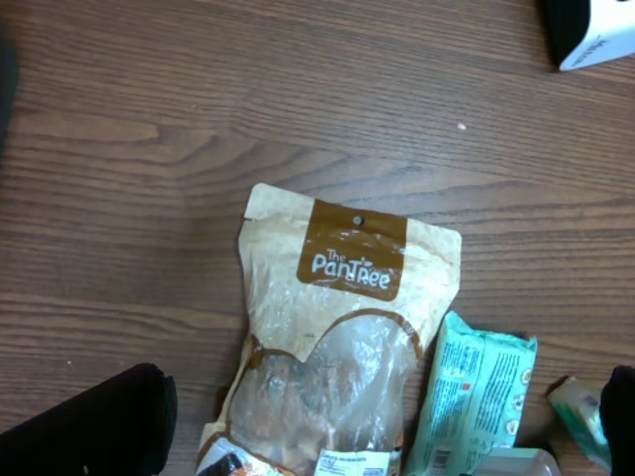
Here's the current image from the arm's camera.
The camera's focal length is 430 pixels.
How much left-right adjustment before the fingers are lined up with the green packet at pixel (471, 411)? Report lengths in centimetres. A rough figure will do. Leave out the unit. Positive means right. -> 7
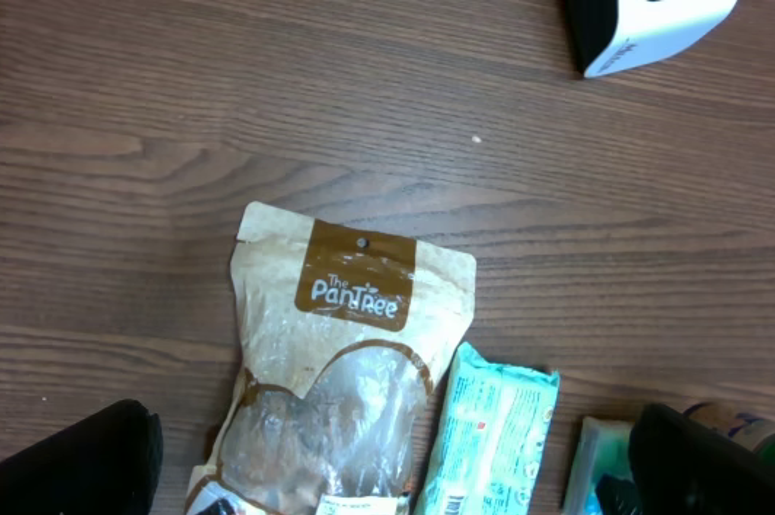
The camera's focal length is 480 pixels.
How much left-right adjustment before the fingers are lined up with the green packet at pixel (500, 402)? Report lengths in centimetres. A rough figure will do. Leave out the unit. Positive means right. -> 8
